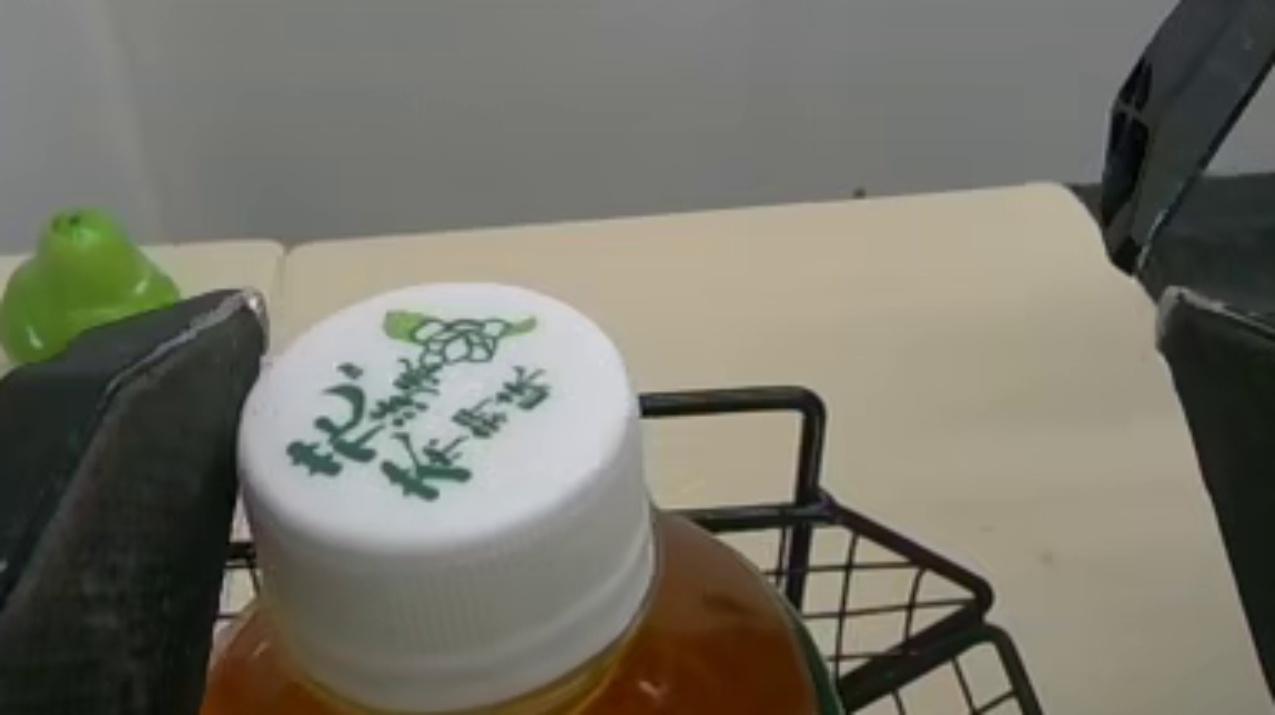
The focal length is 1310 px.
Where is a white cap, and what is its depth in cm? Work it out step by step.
Position in the image: (441, 450)
Opposite edges: (419, 287), (473, 706)
Span in the image = √((473 − 419)² + (706 − 287)²) = 422 px
Actual span ≈ 2.9 cm
Distance from the camera = focal length × actual span ÷ span in the image = 1310 × 2.9 ÷ 422 = 9.0 cm
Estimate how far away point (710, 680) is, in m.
0.10
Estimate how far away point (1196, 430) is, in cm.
9.5
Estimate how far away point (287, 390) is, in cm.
8.7
